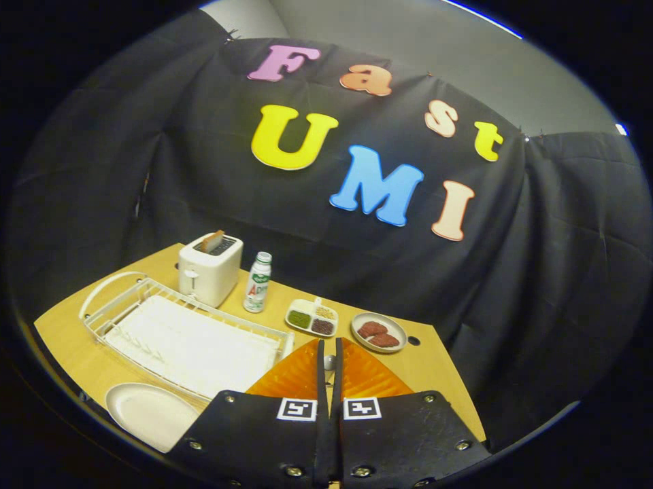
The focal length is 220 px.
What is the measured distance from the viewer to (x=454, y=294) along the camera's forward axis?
0.949 metres

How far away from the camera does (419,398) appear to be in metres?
0.060

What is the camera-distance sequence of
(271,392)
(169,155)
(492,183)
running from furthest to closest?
(492,183) > (169,155) > (271,392)

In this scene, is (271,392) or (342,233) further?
(342,233)

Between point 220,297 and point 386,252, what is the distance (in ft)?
2.231

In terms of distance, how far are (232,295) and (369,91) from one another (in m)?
1.066

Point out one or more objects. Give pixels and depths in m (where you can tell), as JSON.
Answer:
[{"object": "plate", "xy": [147, 413]}, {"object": "spoon", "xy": [328, 362]}, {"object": "small dish", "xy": [378, 333], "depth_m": 0.637}, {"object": "divided tray", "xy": [312, 318], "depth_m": 0.628}, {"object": "wooden table", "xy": [76, 353]}, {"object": "white dish rack", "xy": [192, 346], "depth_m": 0.361}]

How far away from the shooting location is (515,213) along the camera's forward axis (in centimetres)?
82.6

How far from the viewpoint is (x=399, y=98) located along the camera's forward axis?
0.753 meters

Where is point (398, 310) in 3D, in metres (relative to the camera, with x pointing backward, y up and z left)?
(-0.981, -0.357, -0.344)

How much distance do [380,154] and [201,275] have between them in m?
0.807

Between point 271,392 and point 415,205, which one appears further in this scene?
point 415,205

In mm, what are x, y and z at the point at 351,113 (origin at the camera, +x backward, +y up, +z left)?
(-770, 625, -97)

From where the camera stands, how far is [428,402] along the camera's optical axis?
0.184 ft

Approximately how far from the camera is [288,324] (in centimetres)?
58.1

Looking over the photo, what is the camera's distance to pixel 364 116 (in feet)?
2.547

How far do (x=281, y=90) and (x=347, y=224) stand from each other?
2.424 feet

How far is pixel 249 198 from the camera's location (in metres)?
0.830
